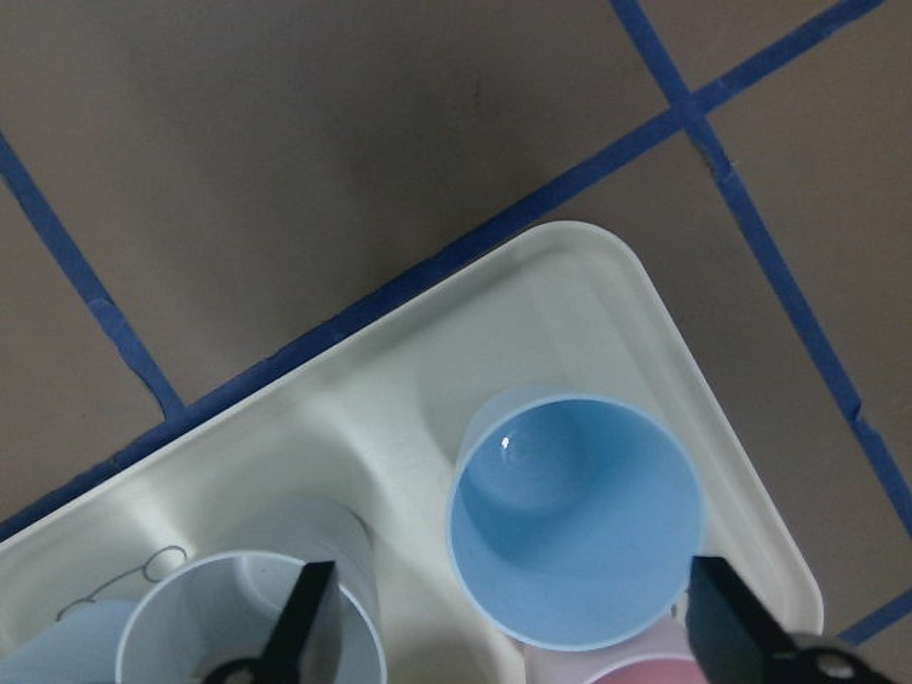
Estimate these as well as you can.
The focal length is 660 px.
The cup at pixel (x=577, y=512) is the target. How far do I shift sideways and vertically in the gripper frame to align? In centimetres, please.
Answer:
Right: 3.3 cm, down: 2.0 cm.
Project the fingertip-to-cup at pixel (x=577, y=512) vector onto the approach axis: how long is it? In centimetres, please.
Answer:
9.9 cm.
